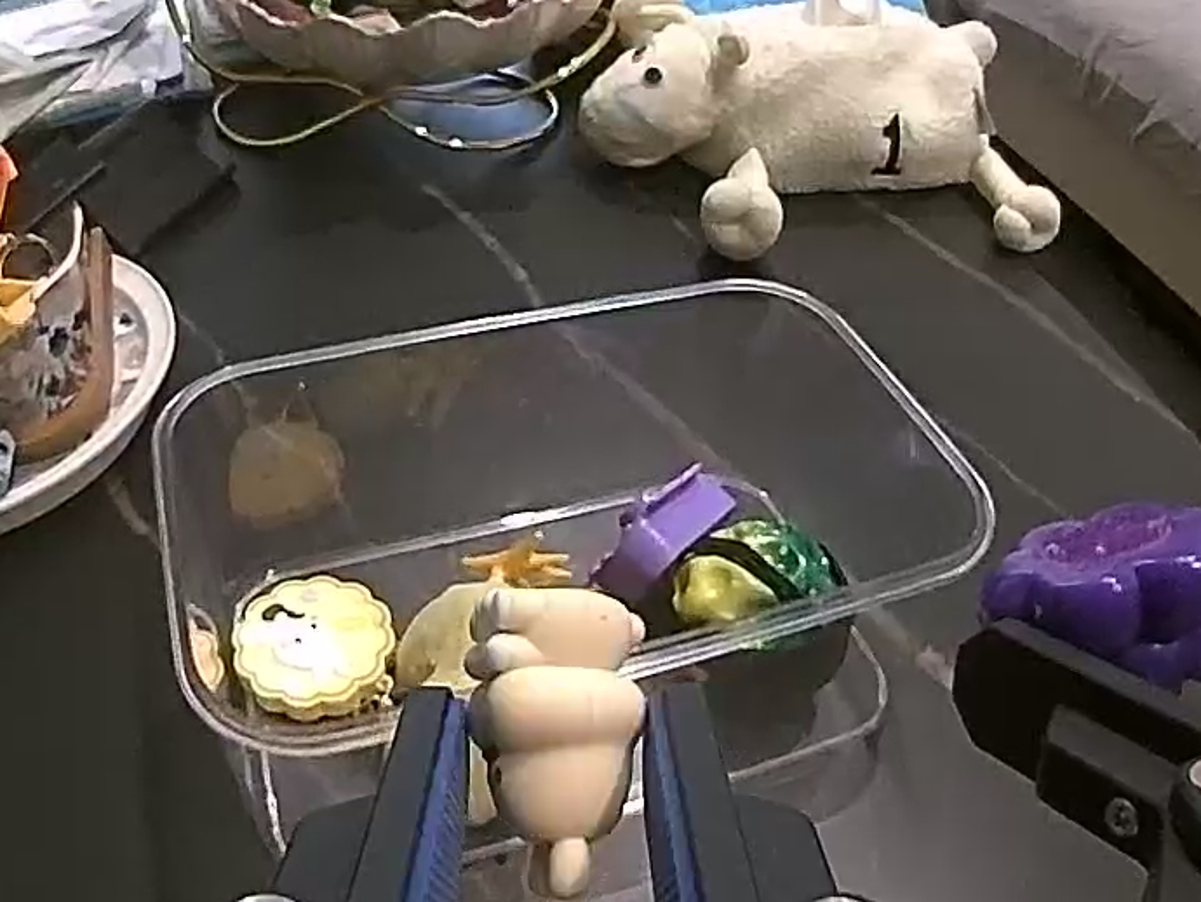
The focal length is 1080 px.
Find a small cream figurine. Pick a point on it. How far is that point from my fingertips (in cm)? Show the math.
Where the fingertips would meet: pixel (556, 724), depth ≈ 13.1 cm
Small cream figurine: pixel (550, 713), depth ≈ 11.3 cm
Ahead = object depth − fingertip depth = 11.3 − 13.1 = -1.8 cm
Right of the fingertips ≈ -0.1 cm
Down from the fingertips ≈ -0.6 cm
Total distance = √(ahead² + right² + down²) = √((-1.8)² + (-0.1)² + (-0.6)²) = 1.9 cm
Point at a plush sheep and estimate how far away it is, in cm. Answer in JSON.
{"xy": [831, 93], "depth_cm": 60.2}
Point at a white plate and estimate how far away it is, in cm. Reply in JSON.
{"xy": [143, 328], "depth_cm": 48.6}
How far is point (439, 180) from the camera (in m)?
0.636
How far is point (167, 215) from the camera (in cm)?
58.2
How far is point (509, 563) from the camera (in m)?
0.352
